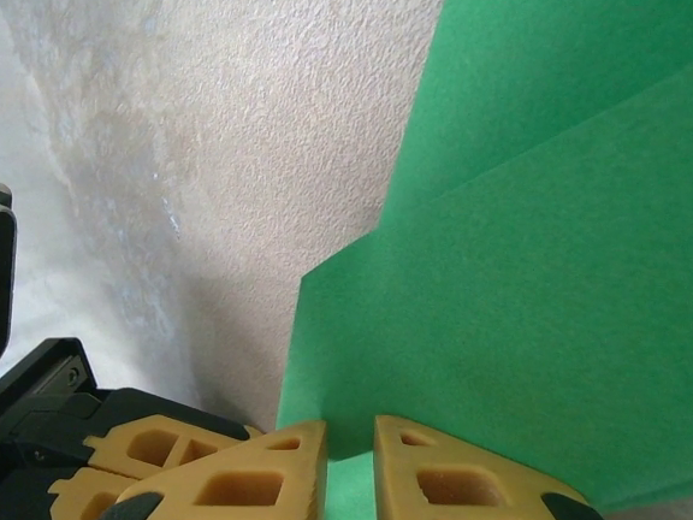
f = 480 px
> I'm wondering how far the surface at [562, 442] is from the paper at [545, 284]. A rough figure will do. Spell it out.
Two centimetres.
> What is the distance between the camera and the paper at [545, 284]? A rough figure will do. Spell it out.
Six centimetres.
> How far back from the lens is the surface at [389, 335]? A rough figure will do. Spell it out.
Eight centimetres.
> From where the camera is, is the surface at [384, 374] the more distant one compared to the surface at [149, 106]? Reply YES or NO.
NO.
